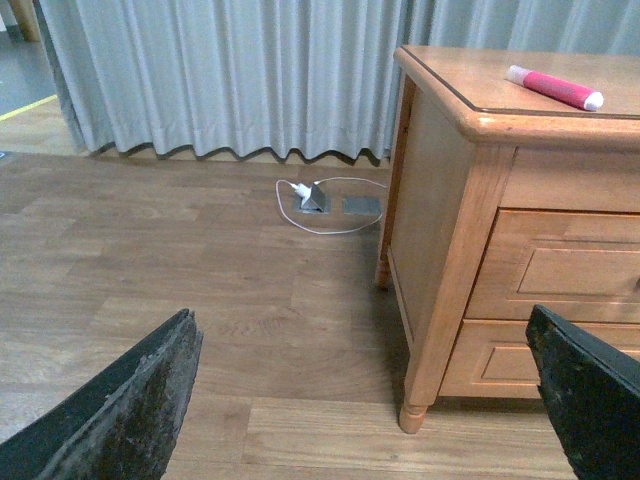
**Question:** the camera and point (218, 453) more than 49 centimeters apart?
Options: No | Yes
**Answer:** Yes

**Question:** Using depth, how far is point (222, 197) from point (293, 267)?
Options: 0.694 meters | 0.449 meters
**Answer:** 0.449 meters

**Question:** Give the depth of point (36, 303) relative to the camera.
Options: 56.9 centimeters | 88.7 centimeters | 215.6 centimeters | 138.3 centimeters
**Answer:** 88.7 centimeters

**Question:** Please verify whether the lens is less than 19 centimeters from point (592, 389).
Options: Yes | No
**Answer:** Yes

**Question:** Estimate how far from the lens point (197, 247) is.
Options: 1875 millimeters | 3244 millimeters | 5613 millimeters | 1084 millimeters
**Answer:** 1084 millimeters

